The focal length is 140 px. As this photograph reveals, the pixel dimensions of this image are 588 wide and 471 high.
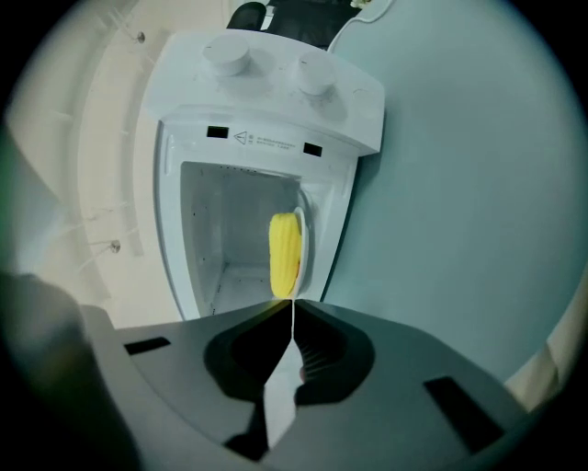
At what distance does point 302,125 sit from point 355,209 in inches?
4.90

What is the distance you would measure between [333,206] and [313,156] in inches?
2.62

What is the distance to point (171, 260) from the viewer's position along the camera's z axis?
141mm

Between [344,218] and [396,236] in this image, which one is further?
[344,218]

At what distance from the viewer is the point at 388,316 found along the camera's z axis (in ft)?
0.392

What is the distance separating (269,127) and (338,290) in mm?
231

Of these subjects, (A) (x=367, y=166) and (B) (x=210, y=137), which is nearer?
(B) (x=210, y=137)

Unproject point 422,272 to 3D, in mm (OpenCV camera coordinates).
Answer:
(112, 35, 94)

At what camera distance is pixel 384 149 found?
5.20 inches

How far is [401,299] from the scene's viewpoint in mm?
110

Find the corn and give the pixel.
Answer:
[285, 254]

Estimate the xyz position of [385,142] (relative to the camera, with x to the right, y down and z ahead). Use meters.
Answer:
(0.107, -0.107, 0.129)

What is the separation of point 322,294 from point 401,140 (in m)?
0.263

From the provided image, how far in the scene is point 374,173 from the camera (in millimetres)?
149

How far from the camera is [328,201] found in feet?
0.570

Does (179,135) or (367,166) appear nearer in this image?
(179,135)

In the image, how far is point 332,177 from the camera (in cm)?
15.6

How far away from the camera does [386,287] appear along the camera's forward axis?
0.128m
